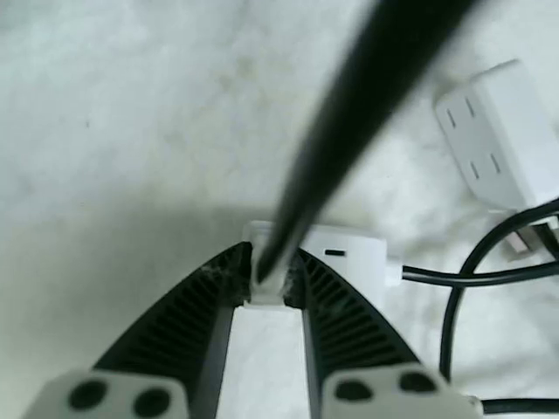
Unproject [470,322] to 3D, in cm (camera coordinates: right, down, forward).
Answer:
(6.8, 4.2, 13.9)

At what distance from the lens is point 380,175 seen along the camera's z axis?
13.6cm

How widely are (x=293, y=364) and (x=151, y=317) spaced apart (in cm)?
5.8

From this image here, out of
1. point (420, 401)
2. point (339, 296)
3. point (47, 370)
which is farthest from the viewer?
point (47, 370)

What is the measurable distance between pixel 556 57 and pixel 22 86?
0.180 m

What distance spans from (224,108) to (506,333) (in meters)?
0.125

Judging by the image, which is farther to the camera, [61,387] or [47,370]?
[47,370]

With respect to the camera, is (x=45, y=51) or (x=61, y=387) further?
(x=45, y=51)

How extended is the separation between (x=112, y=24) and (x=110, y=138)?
0.037 meters

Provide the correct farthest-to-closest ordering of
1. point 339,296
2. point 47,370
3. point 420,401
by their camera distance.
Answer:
point 47,370, point 339,296, point 420,401

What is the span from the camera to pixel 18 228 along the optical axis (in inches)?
4.91

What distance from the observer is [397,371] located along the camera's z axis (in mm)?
78

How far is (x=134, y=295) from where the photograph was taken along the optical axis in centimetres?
12.8

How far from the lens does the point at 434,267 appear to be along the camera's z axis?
138mm

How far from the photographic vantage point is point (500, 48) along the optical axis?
0.138 m

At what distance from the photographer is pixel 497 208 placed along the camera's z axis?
0.447 feet

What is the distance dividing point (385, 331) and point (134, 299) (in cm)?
7.9

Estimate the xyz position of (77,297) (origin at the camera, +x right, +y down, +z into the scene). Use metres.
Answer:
(-0.063, 0.030, 0.126)

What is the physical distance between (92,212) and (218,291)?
2.02 inches

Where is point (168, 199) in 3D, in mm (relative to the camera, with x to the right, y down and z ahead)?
(-35, -1, 129)

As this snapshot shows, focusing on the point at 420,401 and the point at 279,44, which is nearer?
the point at 420,401

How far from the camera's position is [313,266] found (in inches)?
4.79

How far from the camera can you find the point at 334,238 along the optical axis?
0.130 m
